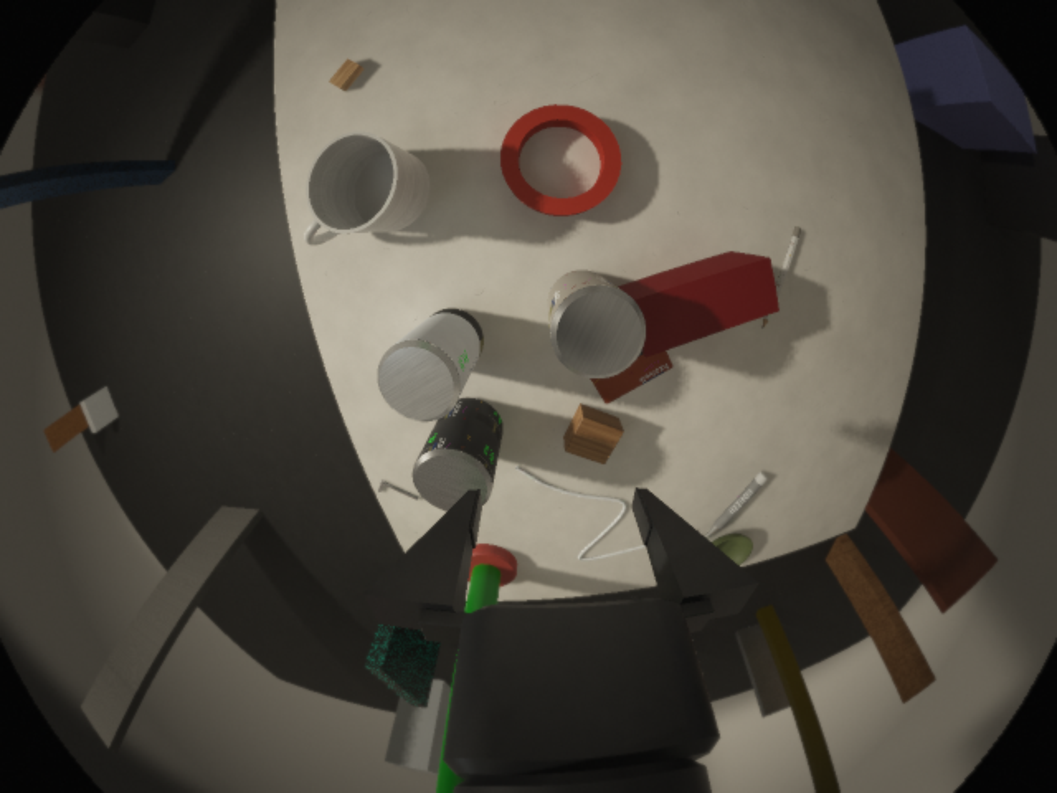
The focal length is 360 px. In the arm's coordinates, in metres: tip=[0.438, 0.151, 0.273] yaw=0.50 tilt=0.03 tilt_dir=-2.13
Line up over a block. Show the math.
Block: at (592, 435)
Going straight down, the gripper lands at: (550, 349)
Gap right in the image ≈ 0.045 m
Gap up in the image ≈ -0.082 m
Image right, in the arm's axes = (cos(yaw), sin(yaw)) = (cos(0.50), sin(0.50)) = (0.878, 0.479)
Image up, in the arm's axes = (-sin(yaw), cos(yaw)) = (-0.479, 0.878)
Move = gap right * image right + gap up * image up = 0.045 * (0.878, 0.479) + (-0.082) * (-0.479, 0.878) = (0.079, -0.050) m
Goal = tip + move = (0.438, 0.151) + (0.079, -0.050) = (0.517, 0.101) m
Distance to move = sqrt(0.079^2 + (-0.050)^2) = 0.093 m
Lined up before the move (within 0.02 m)? 0.093 >= 0.02, so no
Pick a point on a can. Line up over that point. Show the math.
Can: at (593, 324)
Going straight down, the gripper lands at: (550, 349)
Gap right in the image ≈ 0.024 m
Gap up in the image ≈ 0.056 m
Image right, in the arm's axes = (cos(yaw), sin(yaw)) = (cos(0.50), sin(0.50)) = (0.878, 0.479)
Image up, in the arm's axes = (-sin(yaw), cos(yaw)) = (-0.479, 0.878)
Move = gap right * image right + gap up * image up = 0.024 * (0.878, 0.479) + 0.056 * (-0.479, 0.878) = (-0.006, 0.061) m
Goal = tip + move = (0.438, 0.151) + (-0.006, 0.061) = (0.432, 0.212) m
Distance to move = sqrt((-0.006)^2 + 0.061^2) = 0.061 m
Lined up before the move (within 0.02 m)? 0.061 >= 0.02, so no
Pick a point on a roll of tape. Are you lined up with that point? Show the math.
Roll of tape: at (568, 121)
Going straight down, the gripper lands at: (550, 349)
Gap right in the image ≈ 0.012 m
Gap up in the image ≈ 0.225 m
Image right, in the arm's axes = (cos(yaw), sin(yaw)) = (cos(0.50), sin(0.50)) = (0.878, 0.479)
Image up, in the arm's axes = (-sin(yaw), cos(yaw)) = (-0.479, 0.878)
Move = gap right * image right + gap up * image up = 0.012 * (0.878, 0.479) + 0.225 * (-0.479, 0.878) = (-0.097, 0.203) m
Goal = tip + move = (0.438, 0.151) + (-0.097, 0.203) = (0.341, 0.354) m
Distance to move = sqrt((-0.097)^2 + 0.203^2) = 0.225 m
Lined up (within 0.02 m)? 0.225 >= 0.02, so no
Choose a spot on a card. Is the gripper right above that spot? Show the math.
Card: at (633, 375)
Going straight down, the gripper lands at: (550, 349)
Gap right in the image ≈ 0.089 m
Gap up in the image ≈ -0.026 m
Image right, in the arm's axes = (cos(yaw), sin(yaw)) = (cos(0.50), sin(0.50)) = (0.878, 0.479)
Image up, in the arm's axes = (-sin(yaw), cos(yaw)) = (-0.479, 0.878)
Move = gap right * image right + gap up * image up = 0.089 * (0.878, 0.479) + (-0.026) * (-0.479, 0.878) = (0.091, 0.020) m
Goal = tip + move = (0.438, 0.151) + (0.091, 0.020) = (0.529, 0.171) m
Distance to move = sqrt(0.091^2 + 0.020^2) = 0.093 m
Lined up (within 0.02 m)? 0.093 >= 0.02, so no
